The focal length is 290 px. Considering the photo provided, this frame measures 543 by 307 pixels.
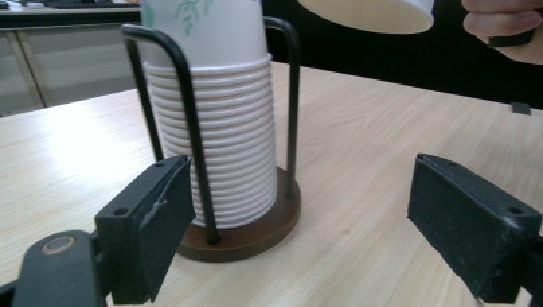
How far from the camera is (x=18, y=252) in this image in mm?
184

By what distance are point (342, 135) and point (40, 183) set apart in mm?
296

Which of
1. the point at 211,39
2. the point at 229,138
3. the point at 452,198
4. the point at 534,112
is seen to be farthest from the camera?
the point at 534,112

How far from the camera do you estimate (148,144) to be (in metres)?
0.32

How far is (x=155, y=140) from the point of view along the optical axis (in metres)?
0.20

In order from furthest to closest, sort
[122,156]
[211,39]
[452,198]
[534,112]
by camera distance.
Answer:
[534,112] → [122,156] → [211,39] → [452,198]

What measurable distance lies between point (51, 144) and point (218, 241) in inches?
10.16

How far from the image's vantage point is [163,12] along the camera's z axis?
133 millimetres

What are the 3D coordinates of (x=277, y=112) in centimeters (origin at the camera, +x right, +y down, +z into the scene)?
(0.8, -5.6, 39.8)

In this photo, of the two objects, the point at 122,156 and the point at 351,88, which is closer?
the point at 122,156

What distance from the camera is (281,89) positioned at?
497mm

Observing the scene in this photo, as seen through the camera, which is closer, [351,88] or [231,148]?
[231,148]

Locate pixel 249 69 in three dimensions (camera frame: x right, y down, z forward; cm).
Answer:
(-1.1, -4.3, 14.9)

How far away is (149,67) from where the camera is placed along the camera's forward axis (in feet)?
0.49

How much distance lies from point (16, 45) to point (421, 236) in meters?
1.56

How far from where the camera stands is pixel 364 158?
28.9 cm

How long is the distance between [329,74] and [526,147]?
13.71 inches

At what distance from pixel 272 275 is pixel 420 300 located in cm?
8.1

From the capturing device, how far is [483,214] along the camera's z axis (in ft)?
0.22

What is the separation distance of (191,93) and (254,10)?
0.182 ft

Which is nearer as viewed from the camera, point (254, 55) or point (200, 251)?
point (254, 55)

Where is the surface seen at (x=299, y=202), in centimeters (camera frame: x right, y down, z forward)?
(2.0, 3.5, 21.0)

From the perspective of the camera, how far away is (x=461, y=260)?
0.242 ft
